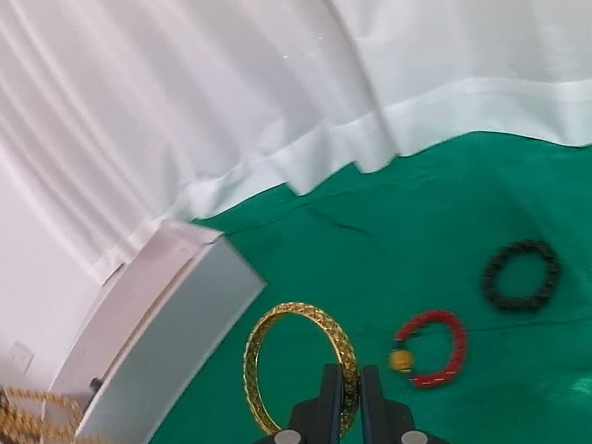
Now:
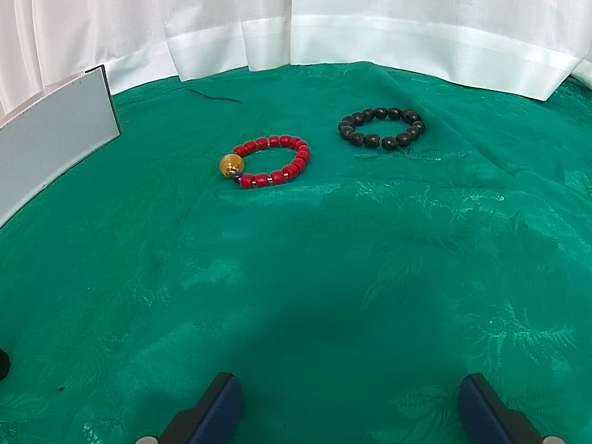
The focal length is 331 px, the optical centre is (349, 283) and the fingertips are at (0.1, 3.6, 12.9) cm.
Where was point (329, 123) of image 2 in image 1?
[469, 272]
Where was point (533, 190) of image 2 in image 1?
out of view
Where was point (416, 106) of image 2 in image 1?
[544, 235]
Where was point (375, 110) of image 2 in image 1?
[509, 247]
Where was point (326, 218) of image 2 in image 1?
[505, 429]
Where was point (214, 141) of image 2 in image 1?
[367, 311]
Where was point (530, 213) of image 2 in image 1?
out of view
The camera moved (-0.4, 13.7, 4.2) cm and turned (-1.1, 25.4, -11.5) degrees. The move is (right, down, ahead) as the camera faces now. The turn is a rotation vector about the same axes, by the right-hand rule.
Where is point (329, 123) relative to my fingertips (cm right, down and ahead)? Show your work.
Same point in image 1: (469, 272)
Lens distortion: too large to triangulate
Depth by eye ≈ 26.9 cm
Right of the camera ≈ -1.8 cm
Down from the camera ≈ -14.3 cm
Offset = (right, down, depth) - fingertips = (-1.8, -14.3, 26.9) - (0.1, 3.6, 12.9) = (-1.9, -17.9, 14.0) cm
If I closed now, would that point be between the fingertips? no
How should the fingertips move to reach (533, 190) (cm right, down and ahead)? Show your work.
Same point in image 1: out of view, so can't triangulate
Depth by eye ≈ 20.0 cm
Right of the camera ≈ 13.0 cm
Down from the camera ≈ -6.6 cm
Offset = (right, down, depth) - fingertips = (13.0, -6.6, 20.0) - (0.1, 3.6, 12.9) = (12.9, -10.2, 7.1) cm
If I closed now, would that point be between the fingertips? no
